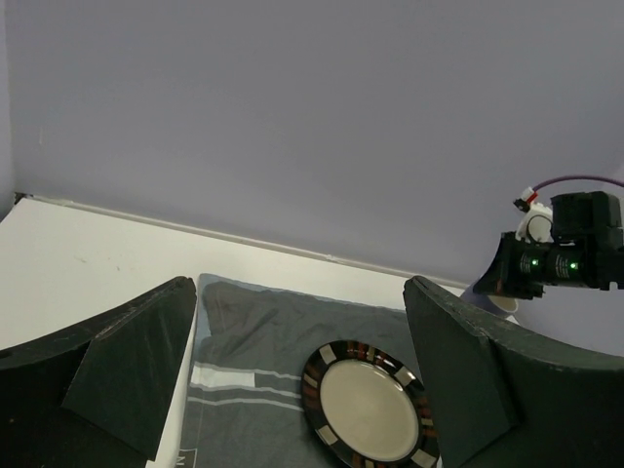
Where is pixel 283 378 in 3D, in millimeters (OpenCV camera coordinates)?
(-45, 197, 539)

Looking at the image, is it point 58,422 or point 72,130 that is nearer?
point 58,422

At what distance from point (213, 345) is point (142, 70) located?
436mm

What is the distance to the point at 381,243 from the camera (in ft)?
2.894

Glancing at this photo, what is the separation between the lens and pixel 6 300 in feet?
1.601

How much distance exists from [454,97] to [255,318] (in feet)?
1.739

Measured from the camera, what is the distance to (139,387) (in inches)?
4.07

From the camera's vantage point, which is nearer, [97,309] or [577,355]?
[577,355]

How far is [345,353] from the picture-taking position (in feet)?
2.028

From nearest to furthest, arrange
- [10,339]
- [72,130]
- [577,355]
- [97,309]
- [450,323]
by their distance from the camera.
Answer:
1. [577,355]
2. [450,323]
3. [10,339]
4. [97,309]
5. [72,130]

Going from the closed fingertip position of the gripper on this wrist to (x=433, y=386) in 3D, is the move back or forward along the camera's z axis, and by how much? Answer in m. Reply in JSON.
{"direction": "back", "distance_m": 0.032}

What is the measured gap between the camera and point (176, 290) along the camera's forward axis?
131mm

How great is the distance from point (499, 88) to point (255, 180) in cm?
48.7

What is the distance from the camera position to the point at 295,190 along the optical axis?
0.764 m

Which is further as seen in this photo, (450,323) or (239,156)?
(239,156)

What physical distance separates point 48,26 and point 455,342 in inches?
27.21

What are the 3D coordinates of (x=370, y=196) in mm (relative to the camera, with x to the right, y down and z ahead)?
(116, -90, 800)

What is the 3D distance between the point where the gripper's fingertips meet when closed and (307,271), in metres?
0.642

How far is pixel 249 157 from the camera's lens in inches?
27.77

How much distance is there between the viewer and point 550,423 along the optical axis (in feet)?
0.199

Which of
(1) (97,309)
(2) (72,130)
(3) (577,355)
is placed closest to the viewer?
(3) (577,355)

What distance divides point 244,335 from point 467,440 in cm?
51.1

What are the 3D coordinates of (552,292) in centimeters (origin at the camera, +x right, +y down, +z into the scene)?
(60.0, 13.3, 95.4)

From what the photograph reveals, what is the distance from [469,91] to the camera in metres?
0.695

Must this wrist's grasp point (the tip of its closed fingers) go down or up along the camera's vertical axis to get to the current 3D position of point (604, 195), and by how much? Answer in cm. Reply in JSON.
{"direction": "up", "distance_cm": 7.1}

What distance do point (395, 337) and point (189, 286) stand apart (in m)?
0.621

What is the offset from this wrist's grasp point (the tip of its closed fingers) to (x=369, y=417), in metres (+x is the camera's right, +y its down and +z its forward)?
(0.084, 0.239, 0.395)
